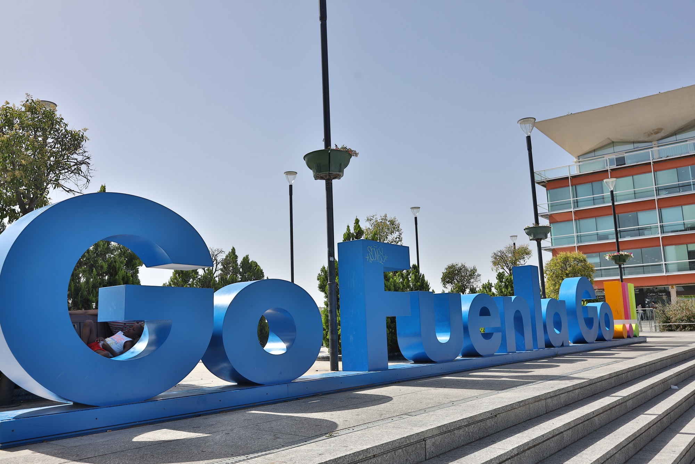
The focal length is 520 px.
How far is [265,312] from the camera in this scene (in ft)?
23.5

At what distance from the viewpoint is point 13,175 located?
1041cm

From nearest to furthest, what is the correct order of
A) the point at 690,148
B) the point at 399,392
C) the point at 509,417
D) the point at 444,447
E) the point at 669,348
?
the point at 444,447 < the point at 509,417 < the point at 399,392 < the point at 669,348 < the point at 690,148

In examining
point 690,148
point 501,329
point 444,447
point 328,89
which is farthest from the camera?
point 690,148

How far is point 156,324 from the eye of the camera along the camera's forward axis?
593cm

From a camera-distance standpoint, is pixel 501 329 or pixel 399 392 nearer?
pixel 399 392

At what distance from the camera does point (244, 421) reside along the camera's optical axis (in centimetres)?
535

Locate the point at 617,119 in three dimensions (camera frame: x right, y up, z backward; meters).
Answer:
(26.95, 11.18, -52.16)

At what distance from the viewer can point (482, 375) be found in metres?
9.19

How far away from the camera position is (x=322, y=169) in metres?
8.92

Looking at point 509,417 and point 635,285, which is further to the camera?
point 635,285

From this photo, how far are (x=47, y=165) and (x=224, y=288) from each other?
6593 millimetres

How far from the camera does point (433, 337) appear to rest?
9531 millimetres

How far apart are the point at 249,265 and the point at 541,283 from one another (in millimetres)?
15926

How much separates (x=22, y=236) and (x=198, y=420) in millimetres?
2528

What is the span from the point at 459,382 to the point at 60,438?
5.58m

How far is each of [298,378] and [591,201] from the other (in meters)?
45.9

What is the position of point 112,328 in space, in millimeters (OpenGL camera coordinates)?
(-5009, -2055, -11109)

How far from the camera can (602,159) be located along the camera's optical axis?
47094mm

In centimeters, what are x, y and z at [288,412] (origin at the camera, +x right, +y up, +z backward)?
(-66, -201, -583)

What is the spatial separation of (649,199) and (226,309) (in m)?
46.7

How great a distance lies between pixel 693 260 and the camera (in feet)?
138

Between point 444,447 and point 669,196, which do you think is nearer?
point 444,447
